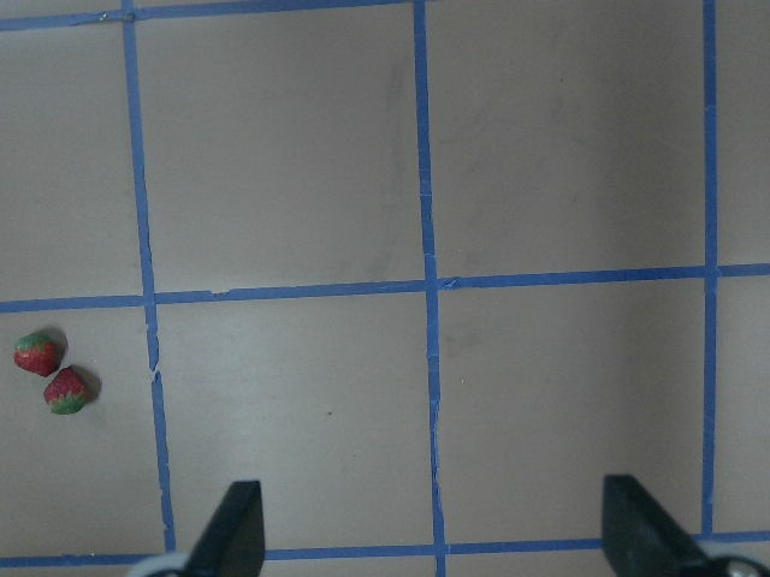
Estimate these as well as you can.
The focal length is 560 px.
Work out how far the gripper fingertips are from the strawberry at (x=39, y=355). A rough figure will do. Tell me briefly.
About 431 mm from the strawberry at (x=39, y=355).
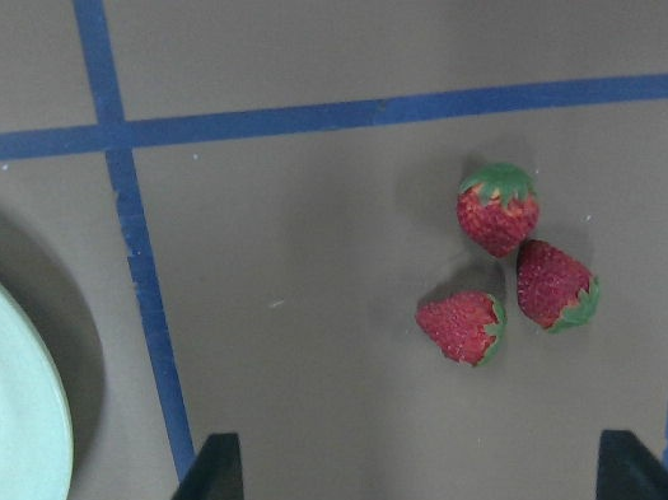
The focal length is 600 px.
Work out how far the gripper fingertips are from the strawberry at (x=559, y=291). A rough figure will do. Tell me briefly.
About 106 mm from the strawberry at (x=559, y=291).
